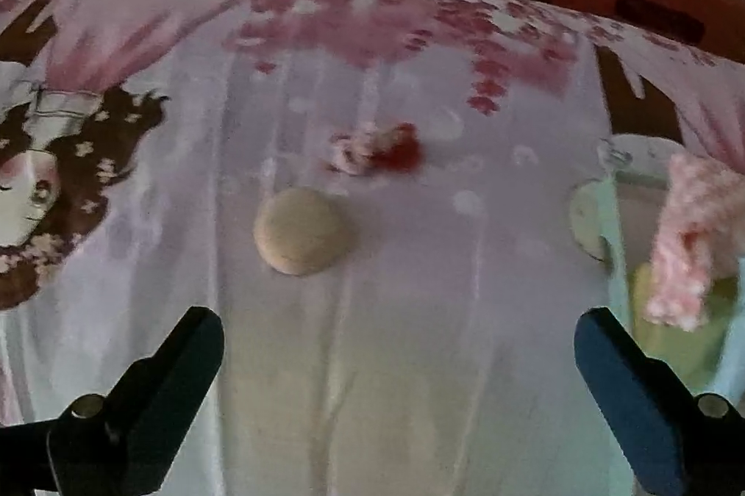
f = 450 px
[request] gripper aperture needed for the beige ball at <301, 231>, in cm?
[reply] 5.0 centimetres.
